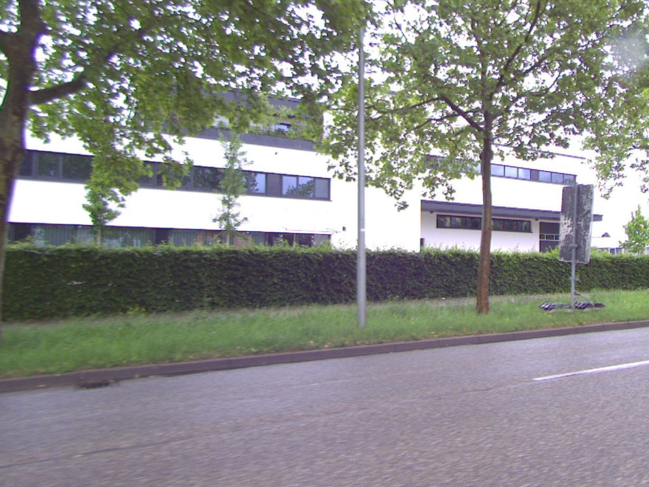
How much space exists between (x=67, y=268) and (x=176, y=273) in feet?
7.97

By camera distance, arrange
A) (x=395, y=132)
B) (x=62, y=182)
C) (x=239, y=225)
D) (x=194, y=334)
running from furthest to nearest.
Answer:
(x=239, y=225), (x=62, y=182), (x=395, y=132), (x=194, y=334)

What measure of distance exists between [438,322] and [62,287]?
8.79m

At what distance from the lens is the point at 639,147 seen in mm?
18274

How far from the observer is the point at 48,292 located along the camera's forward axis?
13055 mm

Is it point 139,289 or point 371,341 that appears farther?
point 139,289

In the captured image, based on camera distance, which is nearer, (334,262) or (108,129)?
(108,129)

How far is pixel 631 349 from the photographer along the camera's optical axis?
8373 millimetres

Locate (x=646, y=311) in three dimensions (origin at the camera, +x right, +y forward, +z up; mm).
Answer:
(8737, 13207, -1781)

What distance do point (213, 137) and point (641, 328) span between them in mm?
24054

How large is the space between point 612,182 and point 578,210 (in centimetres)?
797

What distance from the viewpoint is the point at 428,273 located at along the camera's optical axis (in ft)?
57.6

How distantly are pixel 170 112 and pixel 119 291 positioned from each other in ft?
14.6

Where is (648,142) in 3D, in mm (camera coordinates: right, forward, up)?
(11909, 17912, 3580)

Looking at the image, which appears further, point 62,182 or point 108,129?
point 62,182

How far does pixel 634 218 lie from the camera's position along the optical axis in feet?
151

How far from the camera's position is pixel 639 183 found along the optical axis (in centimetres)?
2190

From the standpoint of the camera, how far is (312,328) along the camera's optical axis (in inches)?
392

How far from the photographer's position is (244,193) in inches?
1195

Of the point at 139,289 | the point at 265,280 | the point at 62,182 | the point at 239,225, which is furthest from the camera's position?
the point at 239,225

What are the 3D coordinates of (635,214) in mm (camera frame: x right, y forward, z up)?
(29411, 46205, 2643)

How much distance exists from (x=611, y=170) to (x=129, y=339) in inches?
744

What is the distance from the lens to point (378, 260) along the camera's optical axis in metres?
16.7
